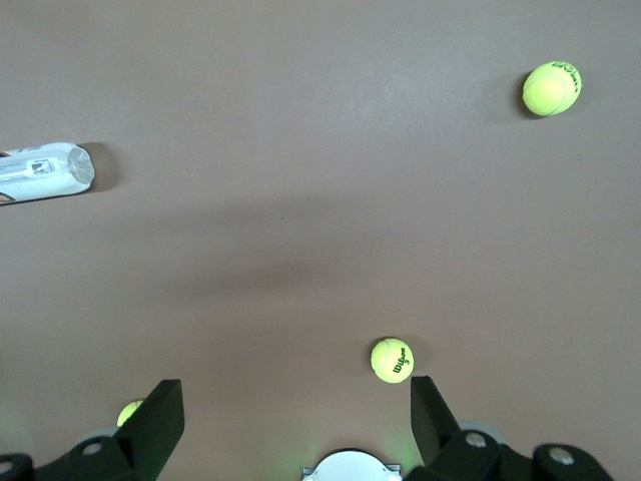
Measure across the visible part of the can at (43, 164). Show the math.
Physical size ≈ 7.7 cm
Endpoints: (41, 145), (49, 198)
Size in pixels = √((49 - 41)² + (198 - 145)²) = 54 px
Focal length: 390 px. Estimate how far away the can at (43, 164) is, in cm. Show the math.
Distance = focal length · physical size / size in pixels = 390 · 7.7 / 54 = 55.6 cm
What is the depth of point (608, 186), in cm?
56.5
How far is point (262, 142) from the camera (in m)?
0.580
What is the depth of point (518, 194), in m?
0.576
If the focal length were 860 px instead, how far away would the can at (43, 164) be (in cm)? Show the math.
Distance = focal length · physical size / size in pixels = 860 · 7.7 / 54 = 122.6 cm
